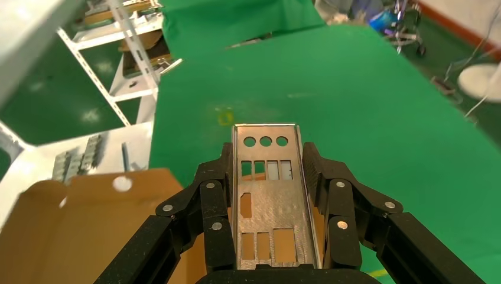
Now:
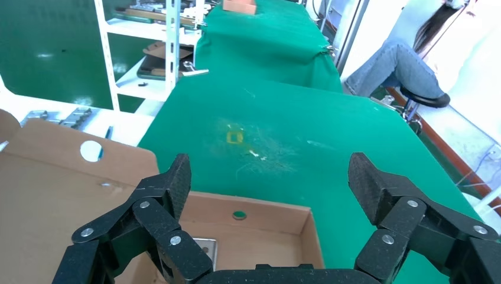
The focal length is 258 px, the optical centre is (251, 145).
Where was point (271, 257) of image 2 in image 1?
hidden
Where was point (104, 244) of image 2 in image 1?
on the gripper
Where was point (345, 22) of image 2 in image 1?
out of view
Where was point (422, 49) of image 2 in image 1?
out of view
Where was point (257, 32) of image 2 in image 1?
out of view
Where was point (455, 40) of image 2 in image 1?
out of view
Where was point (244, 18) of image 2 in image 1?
out of view
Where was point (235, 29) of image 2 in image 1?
out of view
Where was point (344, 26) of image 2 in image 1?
out of view
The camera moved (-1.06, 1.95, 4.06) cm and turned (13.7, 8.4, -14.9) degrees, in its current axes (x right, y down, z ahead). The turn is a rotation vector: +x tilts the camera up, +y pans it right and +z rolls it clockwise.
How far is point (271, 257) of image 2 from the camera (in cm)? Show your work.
Match in image 1: hidden, so can't triangulate
Estimated depth ~ 31.1 cm
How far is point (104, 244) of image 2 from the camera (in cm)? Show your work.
Match in image 1: it moves with the camera, so can't triangulate
Estimated depth ~ 9.2 cm
